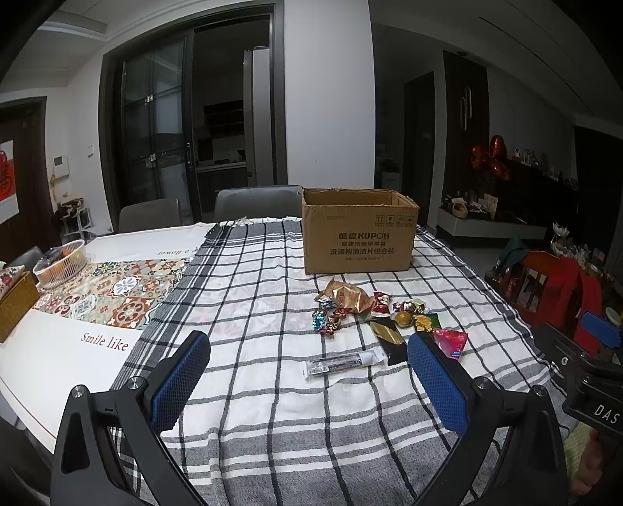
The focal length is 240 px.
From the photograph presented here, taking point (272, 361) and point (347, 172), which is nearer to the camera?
point (272, 361)

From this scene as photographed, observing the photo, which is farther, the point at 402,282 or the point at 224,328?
the point at 402,282

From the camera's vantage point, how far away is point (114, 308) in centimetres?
39.4

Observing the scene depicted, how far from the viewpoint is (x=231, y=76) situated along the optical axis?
2.67 metres

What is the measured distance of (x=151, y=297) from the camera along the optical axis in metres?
0.43

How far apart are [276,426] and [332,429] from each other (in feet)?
0.20

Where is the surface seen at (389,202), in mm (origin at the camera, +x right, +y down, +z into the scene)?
(206, -158, 574)

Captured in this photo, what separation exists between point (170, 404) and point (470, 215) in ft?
9.02

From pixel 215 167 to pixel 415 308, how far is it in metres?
3.57

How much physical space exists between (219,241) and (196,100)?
3590 mm

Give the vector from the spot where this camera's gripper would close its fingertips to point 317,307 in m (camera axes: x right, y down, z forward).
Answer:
(0.016, 0.039, 0.280)

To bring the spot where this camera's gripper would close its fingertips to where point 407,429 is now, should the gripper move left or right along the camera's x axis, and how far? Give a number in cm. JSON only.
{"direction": "right", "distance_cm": 11.1}

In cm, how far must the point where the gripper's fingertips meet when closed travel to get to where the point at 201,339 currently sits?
5.9

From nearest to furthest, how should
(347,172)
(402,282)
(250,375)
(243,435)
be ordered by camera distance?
1. (243,435)
2. (250,375)
3. (402,282)
4. (347,172)

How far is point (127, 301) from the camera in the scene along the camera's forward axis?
1.380 ft

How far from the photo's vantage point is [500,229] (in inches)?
83.84

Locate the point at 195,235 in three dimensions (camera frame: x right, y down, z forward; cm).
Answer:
(-39.1, -10.1, 75.9)

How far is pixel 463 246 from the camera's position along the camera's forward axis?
232.8cm

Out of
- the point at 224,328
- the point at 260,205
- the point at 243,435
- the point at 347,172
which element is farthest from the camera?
the point at 347,172

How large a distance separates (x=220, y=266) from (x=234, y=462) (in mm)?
448

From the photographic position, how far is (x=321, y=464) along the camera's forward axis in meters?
0.18

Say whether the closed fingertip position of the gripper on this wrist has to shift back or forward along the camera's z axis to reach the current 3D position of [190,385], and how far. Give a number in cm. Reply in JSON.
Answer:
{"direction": "back", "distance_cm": 5.0}

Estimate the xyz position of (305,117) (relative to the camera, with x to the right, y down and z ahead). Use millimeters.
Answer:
(-22, -951, 1336)

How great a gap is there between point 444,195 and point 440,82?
1.39 metres

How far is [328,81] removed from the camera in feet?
3.99

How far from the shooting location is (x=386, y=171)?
3.45 m

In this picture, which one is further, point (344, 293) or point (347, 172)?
point (347, 172)
